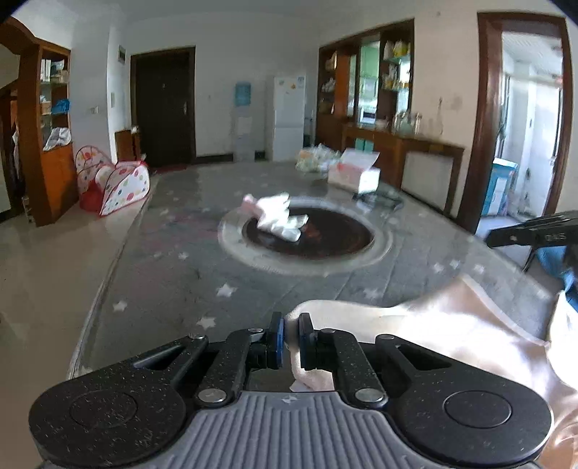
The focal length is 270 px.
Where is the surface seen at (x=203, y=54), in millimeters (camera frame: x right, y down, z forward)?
(-1364, -3101, 3170)

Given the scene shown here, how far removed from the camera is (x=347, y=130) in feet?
7.02

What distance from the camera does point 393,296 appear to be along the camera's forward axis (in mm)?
326

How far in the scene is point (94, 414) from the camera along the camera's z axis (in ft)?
0.14

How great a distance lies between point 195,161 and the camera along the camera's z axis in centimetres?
404.2

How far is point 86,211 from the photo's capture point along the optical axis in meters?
2.41

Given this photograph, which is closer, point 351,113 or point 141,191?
point 141,191

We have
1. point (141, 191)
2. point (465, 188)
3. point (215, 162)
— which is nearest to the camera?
point (465, 188)

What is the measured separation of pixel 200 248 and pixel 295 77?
3976 mm

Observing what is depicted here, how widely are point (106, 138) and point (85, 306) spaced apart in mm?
2569

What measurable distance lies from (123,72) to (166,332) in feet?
14.49

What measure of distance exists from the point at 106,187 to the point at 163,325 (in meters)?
2.89

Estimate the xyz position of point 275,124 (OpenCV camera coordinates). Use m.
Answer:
(-0.228, -1.931, 3.685)

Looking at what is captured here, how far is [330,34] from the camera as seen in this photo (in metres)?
3.21

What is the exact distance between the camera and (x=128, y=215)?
227.6cm

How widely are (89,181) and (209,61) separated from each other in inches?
99.71

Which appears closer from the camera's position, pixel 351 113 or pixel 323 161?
pixel 323 161

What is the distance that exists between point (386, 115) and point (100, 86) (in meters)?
3.62

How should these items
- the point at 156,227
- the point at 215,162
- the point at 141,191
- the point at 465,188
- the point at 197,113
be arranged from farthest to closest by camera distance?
the point at 215,162
the point at 197,113
the point at 141,191
the point at 465,188
the point at 156,227

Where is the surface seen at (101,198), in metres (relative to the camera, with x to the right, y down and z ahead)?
(-2.064, -0.594, 2.353)

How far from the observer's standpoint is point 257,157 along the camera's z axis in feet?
13.78

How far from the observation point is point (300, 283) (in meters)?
0.35

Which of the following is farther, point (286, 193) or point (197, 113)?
point (197, 113)
